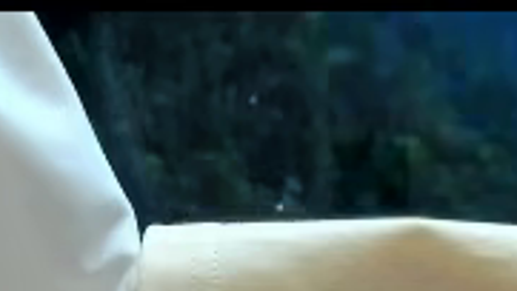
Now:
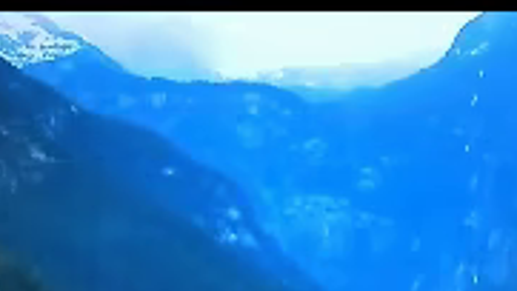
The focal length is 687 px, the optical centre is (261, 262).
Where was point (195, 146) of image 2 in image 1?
out of view
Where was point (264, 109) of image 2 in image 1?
out of view
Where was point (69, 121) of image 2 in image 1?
out of view
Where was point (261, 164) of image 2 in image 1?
out of view
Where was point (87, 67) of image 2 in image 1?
out of view
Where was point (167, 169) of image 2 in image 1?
out of view
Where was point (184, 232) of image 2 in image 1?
out of view
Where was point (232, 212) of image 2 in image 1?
out of view
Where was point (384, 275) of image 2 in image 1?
out of view
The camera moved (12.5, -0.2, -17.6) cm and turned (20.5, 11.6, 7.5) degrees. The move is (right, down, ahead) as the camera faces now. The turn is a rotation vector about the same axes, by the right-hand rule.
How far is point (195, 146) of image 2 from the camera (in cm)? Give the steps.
Same point in image 1: out of view, so can't triangulate
Depth ≈ 49.0 cm
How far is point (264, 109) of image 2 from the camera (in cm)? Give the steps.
Same point in image 1: out of view, so can't triangulate
Depth ≈ 49.5 cm
